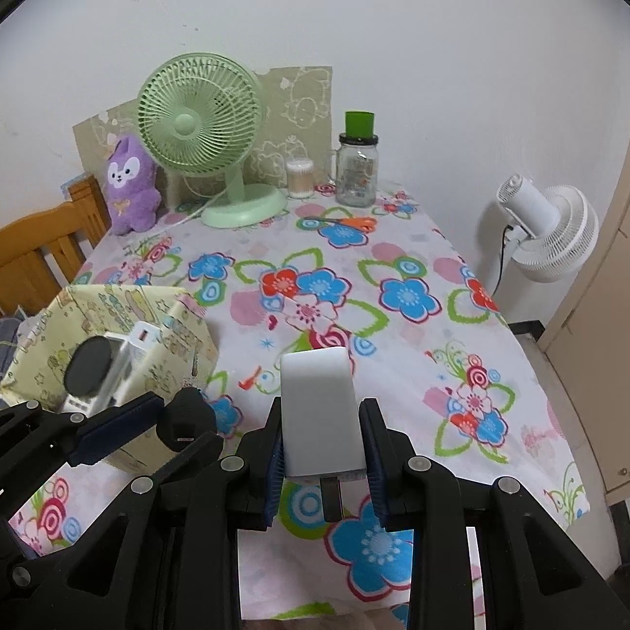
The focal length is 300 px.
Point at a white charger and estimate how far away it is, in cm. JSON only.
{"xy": [320, 410], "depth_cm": 9.3}
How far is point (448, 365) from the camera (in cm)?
29.6
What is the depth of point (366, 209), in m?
0.532
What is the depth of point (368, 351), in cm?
30.9
